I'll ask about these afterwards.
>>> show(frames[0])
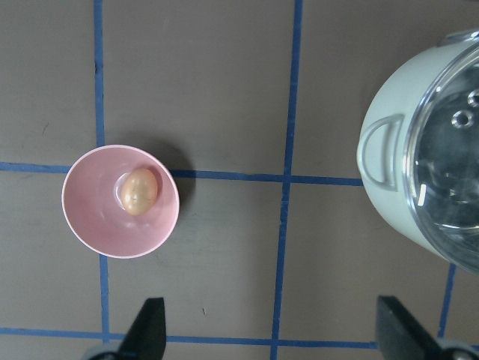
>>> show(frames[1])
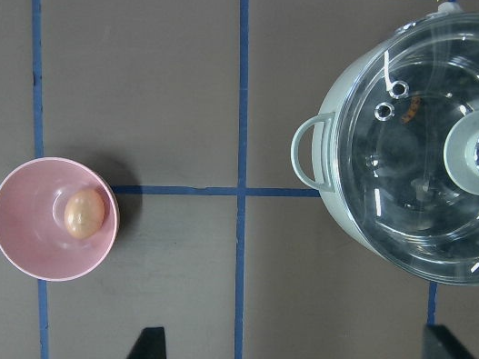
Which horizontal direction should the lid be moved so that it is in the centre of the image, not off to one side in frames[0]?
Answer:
left
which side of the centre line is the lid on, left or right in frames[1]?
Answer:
right
